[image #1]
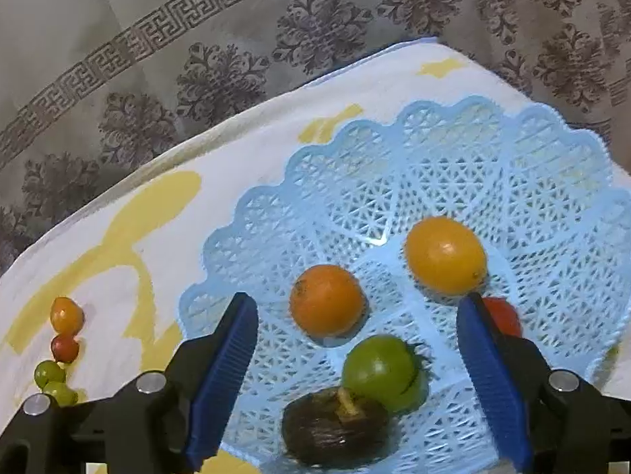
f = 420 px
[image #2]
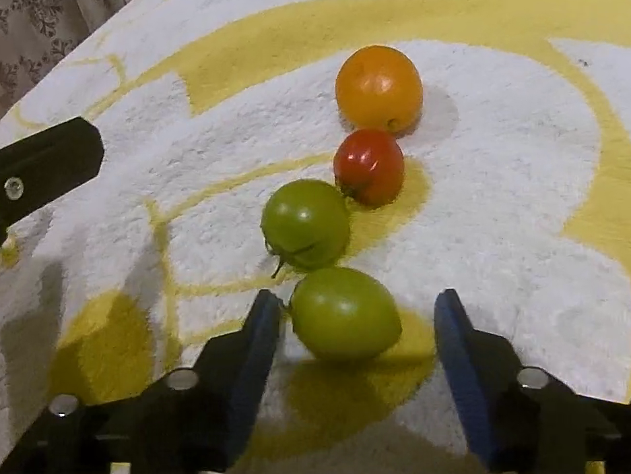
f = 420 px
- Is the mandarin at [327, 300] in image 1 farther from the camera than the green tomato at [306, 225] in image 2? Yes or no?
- yes
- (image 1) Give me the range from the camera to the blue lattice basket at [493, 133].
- around 22.3 centimeters
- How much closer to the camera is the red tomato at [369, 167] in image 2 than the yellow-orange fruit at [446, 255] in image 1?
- 4.1 centimeters
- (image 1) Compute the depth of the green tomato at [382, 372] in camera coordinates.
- around 15.1 centimeters
